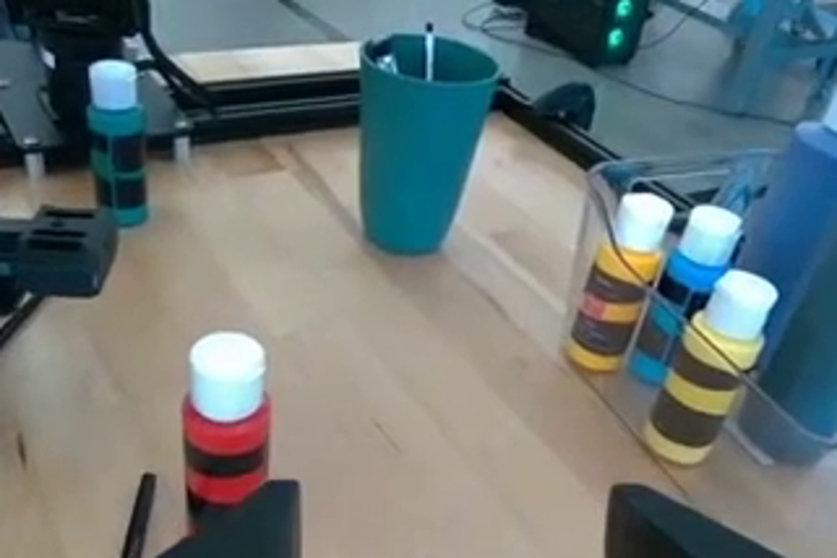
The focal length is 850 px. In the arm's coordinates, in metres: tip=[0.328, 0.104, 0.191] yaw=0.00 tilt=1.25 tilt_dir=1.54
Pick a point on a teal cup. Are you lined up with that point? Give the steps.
Teal cup: pixel (421, 116)
Going straight down, the gripper lands: below the image
Error right in the image ~ 0.019 m
Error up in the image ~ 0.410 m
Image right, in the arm's axes = (cos(yaw), sin(yaw)) = (cos(0.00), sin(0.00)) = (1.000, 0.000)
Image up, in the arm's axes = (-sin(yaw), cos(yaw)) = (0.000, 1.000)
Move = error right * image right + error up * image up = 0.019 * (1.000, 0.000) + 0.410 * (0.000, 1.000) = (0.019, 0.410) m
Goal = tip + move = (0.328, 0.104) + (0.019, 0.410) = (0.347, 0.514) m
Distance to move = sqrt(0.019**2 + 0.410**2) = 0.410 m
Lined up (within 0.02 m)? 0.410 >= 0.02, so no
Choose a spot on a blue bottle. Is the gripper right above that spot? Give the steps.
Blue bottle: pixel (697, 262)
Going straight down, the gripper lands: below the image
Error right in the image ~ 0.163 m
Error up in the image ~ 0.306 m
Image right, in the arm's axes = (cos(yaw), sin(yaw)) = (cos(0.00), sin(0.00)) = (1.000, 0.000)
Image up, in the arm's axes = (-sin(yaw), cos(yaw)) = (0.000, 1.000)
Move = error right * image right + error up * image up = 0.163 * (1.000, 0.000) + 0.306 * (0.000, 1.000) = (0.163, 0.306) m
Goal = tip + move = (0.328, 0.104) + (0.163, 0.306) = (0.491, 0.410) m
Distance to move = sqrt(0.163**2 + 0.306**2) = 0.347 m
Lined up (within 0.02 m)? 0.347 >= 0.02, so no
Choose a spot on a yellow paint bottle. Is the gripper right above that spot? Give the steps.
Yellow paint bottle: pixel (720, 345)
Going straight down, the gripper lands: below the image
Error right in the image ~ 0.157 m
Error up in the image ~ 0.240 m
Image right, in the arm's axes = (cos(yaw), sin(yaw)) = (cos(0.00), sin(0.00)) = (1.000, 0.000)
Image up, in the arm's axes = (-sin(yaw), cos(yaw)) = (0.000, 1.000)
Move = error right * image right + error up * image up = 0.157 * (1.000, 0.000) + 0.240 * (0.000, 1.000) = (0.157, 0.240) m
Goal = tip + move = (0.328, 0.104) + (0.157, 0.240) = (0.485, 0.344) m
Distance to move = sqrt(0.157**2 + 0.240**2) = 0.287 m
Lined up (within 0.02 m)? 0.287 >= 0.02, so no
